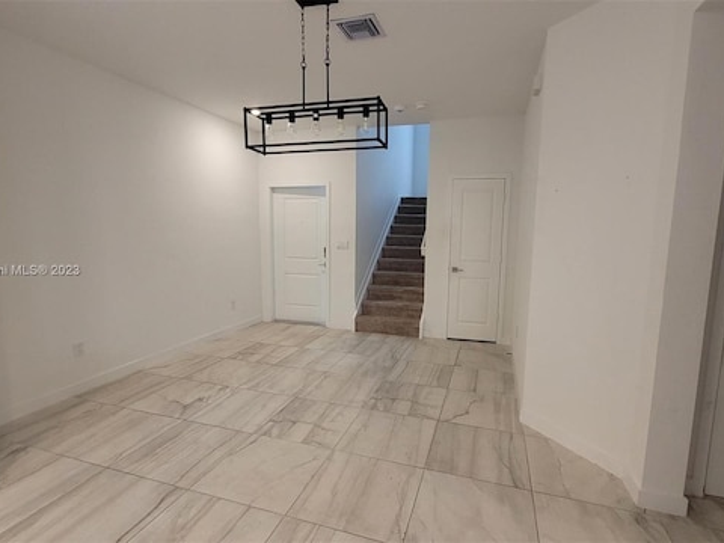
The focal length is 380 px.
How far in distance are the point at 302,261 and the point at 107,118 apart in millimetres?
2893

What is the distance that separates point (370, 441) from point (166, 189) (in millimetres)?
3265

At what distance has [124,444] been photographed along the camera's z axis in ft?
8.35

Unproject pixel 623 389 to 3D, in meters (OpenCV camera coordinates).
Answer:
(1.52, 0.68, 2.14)

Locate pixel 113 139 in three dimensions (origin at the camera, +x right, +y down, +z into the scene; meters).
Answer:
(-2.24, -1.19, 3.45)

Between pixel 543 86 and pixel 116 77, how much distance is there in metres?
3.62

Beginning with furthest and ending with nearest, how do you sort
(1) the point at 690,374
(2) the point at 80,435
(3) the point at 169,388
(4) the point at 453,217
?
(4) the point at 453,217, (3) the point at 169,388, (2) the point at 80,435, (1) the point at 690,374

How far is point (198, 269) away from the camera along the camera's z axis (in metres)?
4.52

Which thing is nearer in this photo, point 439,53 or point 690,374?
point 690,374

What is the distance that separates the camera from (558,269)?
2554mm

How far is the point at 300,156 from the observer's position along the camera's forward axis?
17.5ft

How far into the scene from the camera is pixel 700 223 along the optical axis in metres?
1.74

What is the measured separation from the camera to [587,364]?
2372 millimetres

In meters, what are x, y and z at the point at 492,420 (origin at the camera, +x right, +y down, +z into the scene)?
(1.02, 1.16, 2.90)

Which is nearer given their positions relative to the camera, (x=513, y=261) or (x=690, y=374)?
(x=690, y=374)

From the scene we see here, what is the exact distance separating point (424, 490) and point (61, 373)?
3013 mm

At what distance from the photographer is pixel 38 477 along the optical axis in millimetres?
2210

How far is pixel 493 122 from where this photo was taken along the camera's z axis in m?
4.60

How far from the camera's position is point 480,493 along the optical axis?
81.6 inches

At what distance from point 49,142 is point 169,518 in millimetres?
2860

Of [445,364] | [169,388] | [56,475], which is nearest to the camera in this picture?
[56,475]

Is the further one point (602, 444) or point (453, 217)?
point (453, 217)

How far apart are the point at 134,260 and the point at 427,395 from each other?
309 centimetres
